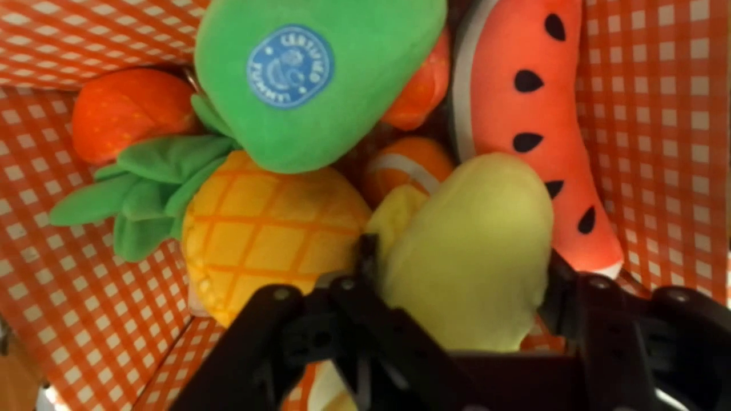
If I'm looking through this camera, how far away is point (156, 199), in cm? Roughly is fine.
17
If I'm looking through this camera, how far away is point (68, 218), in cm? Roughly is fine.
16
If I'm looking through this camera, how far away is point (425, 246), in cm? Roughly is fine.
14
If I'm looking through this camera, how far away is point (105, 142), in cm? Roughly is fine.
17
If I'm looking through this camera, how far away is point (224, 233), in cm? Roughly is fine.
16
If I'm looking through this camera, how far away is point (65, 170), in cm? Roughly is fine.
19
I'd like the distance from the camera to point (139, 84). Report lengths in cm. Roughly is fine.
18
